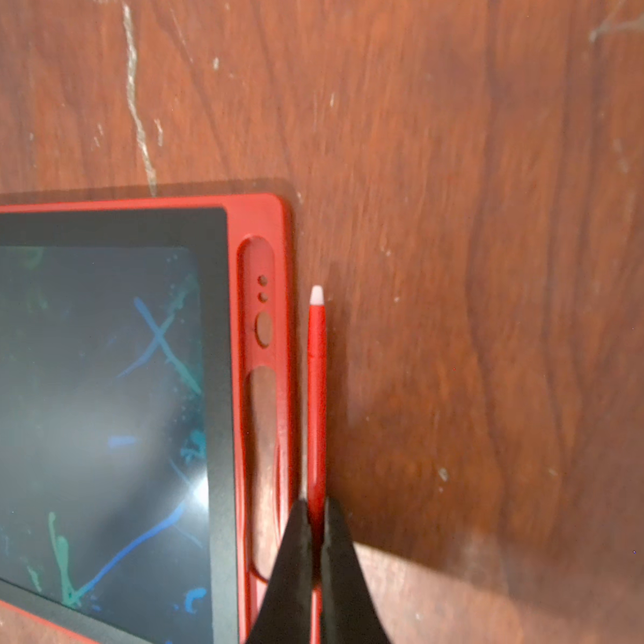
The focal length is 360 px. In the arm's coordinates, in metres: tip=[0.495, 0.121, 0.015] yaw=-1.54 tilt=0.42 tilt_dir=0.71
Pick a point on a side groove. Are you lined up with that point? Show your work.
Side groove: at (263, 446)
Going straight down, the gripper lands at: (323, 524)
Error right in the picture ≈ -0.016 m
Error up in the picture ≈ 0.019 m
Picture right, in the arm's axes = (cos(yaw), sin(yaw)) = (cos(-1.54), sin(-1.54)) = (0.031, -1.000)
Picture up, in the arm's axes = (-sin(yaw), cos(yaw)) = (1.000, 0.031)
Move = error right * picture right + error up * picture up = -0.016 * (0.031, -1.000) + 0.019 * (1.000, 0.031) = (0.019, 0.017) m
Target = tip + move = (0.495, 0.121) + (0.019, 0.017) = (0.514, 0.138) m
Length of the move = sqrt(0.019^2 + 0.017^2) = 0.025 m
Lined up (within 0.02 m)? 0.025 >= 0.02, so no
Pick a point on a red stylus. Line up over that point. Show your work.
Red stylus: at (316, 402)
Going straight down, the gripper lands at: (323, 524)
Error right in the picture ≈ 0.000 m
Error up in the picture ≈ 0.033 m
Picture right, in the arm's axes = (cos(yaw), sin(yaw)) = (cos(-1.54), sin(-1.54)) = (0.031, -1.000)
Picture up, in the arm's axes = (-sin(yaw), cos(yaw)) = (1.000, 0.031)
Move = error right * picture right + error up * picture up = 0.000 * (0.031, -1.000) + 0.033 * (1.000, 0.031) = (0.033, 0.001) m
Target = tip + move = (0.495, 0.121) + (0.033, 0.001) = (0.528, 0.122) m
Length of the move = sqrt(0.033^2 + 0.001^2) = 0.033 m
Lined up before moving (within 0.02 m)? 0.033 >= 0.02, so no
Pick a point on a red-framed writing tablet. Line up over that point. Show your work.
Red-framed writing tablet: at (27, 390)
Going straight down, the gripper lands at: (323, 524)
Error right in the picture ≈ -0.101 m
Error up in the picture ≈ 0.025 m
Picture right, in the arm's axes = (cos(yaw), sin(yaw)) = (cos(-1.54), sin(-1.54)) = (0.031, -1.000)
Picture up, in the arm's axes = (-sin(yaw), cos(yaw)) = (1.000, 0.031)
Move = error right * picture right + error up * picture up = -0.101 * (0.031, -1.000) + 0.025 * (1.000, 0.031) = (0.022, 0.102) m
Target = tip + move = (0.495, 0.121) + (0.022, 0.102) = (0.517, 0.223) m
Length of the move = sqrt(0.022^2 + 0.102^2) = 0.104 m
Lined up before moving (within 0.02 m)? 0.104 >= 0.02, so no
